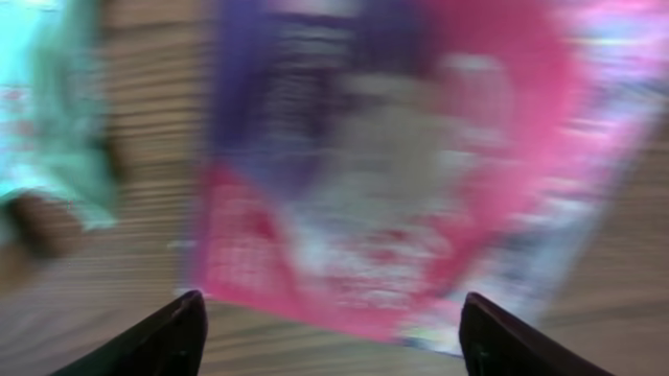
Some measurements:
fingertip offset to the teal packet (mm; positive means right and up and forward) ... -113, +23, +56
